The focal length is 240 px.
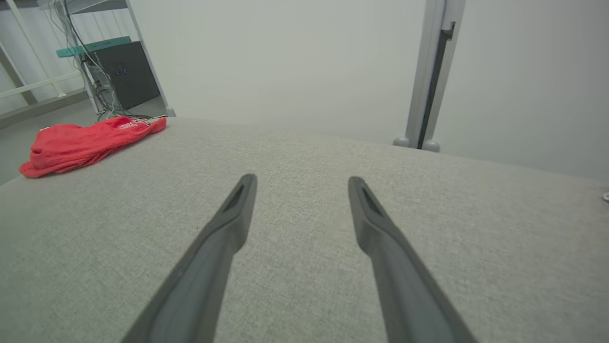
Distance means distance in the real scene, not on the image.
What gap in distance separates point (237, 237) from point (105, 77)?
88.26 inches

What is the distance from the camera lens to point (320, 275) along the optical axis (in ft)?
0.555

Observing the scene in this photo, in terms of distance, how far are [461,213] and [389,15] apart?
1.459 ft

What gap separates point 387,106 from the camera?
1.877 ft

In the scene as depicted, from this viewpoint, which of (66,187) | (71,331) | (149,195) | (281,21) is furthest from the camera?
(281,21)

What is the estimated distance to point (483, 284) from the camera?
0.502ft

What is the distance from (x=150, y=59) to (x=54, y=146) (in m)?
0.722

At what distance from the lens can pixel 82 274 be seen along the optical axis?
0.628 ft

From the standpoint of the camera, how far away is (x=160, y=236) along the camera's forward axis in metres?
0.215

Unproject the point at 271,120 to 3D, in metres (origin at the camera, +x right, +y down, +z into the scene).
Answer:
(-0.104, -0.163, 0.775)

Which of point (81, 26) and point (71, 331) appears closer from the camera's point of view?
point (71, 331)

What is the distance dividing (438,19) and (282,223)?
0.501 m

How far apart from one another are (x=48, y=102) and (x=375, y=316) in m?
3.236

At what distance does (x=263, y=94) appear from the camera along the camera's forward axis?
28.91 inches

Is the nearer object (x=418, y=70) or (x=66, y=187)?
(x=66, y=187)

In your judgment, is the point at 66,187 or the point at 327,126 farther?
the point at 327,126

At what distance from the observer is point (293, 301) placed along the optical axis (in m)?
0.156

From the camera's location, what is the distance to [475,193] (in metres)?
0.234

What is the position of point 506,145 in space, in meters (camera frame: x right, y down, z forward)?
(0.447, -0.052, 0.492)

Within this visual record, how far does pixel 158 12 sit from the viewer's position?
29.89 inches

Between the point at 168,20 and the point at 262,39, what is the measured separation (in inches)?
15.14

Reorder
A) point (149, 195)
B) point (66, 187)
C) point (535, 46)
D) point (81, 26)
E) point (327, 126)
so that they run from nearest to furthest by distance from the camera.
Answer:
point (149, 195)
point (66, 187)
point (535, 46)
point (327, 126)
point (81, 26)

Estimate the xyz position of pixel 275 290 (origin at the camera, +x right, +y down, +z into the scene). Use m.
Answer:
(-0.019, 0.086, 0.163)
